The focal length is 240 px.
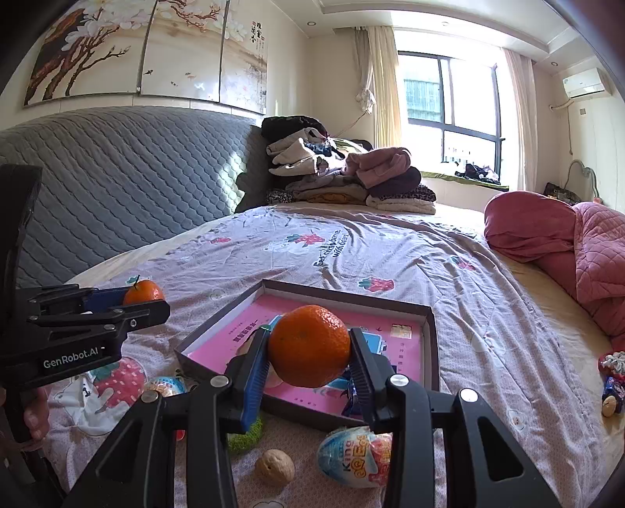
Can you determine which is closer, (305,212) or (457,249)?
(457,249)

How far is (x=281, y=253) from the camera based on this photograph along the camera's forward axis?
61.7cm

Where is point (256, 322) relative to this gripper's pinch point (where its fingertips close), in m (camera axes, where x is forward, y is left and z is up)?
(0.237, 0.086, -0.040)

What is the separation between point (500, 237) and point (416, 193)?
611 mm

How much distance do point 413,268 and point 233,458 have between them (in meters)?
0.515

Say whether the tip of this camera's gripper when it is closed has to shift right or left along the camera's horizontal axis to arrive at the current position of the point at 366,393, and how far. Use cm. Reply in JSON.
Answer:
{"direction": "right", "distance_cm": 1.8}

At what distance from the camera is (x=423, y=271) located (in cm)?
51.4

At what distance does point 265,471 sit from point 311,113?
121.77 inches

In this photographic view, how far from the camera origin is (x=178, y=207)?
85.3 centimetres

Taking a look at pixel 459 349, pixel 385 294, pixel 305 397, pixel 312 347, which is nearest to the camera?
pixel 312 347

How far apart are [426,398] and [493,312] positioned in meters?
0.432

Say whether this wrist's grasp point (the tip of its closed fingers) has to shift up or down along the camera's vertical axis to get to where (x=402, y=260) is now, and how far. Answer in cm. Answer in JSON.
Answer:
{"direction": "up", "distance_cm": 6.8}

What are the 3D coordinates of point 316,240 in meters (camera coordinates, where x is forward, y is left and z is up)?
(0.690, -0.019, 0.097)

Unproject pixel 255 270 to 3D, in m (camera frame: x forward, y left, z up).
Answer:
(0.534, 0.124, 0.007)

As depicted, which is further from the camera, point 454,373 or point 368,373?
point 454,373

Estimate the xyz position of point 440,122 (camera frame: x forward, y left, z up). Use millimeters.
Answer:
(2503, -1831, 2112)

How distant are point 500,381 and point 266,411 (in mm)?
288

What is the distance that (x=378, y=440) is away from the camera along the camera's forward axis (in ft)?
0.465

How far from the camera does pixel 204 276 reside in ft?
1.647

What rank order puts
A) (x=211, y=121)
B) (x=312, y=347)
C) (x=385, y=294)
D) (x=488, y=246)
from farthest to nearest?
1. (x=211, y=121)
2. (x=488, y=246)
3. (x=385, y=294)
4. (x=312, y=347)

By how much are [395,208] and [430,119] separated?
260.8cm

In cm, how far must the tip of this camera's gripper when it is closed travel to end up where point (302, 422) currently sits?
12.9

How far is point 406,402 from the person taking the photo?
0.197ft

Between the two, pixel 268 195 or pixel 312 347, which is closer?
pixel 312 347

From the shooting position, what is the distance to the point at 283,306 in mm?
408

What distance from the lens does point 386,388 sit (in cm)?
7.0

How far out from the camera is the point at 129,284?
1.401 ft
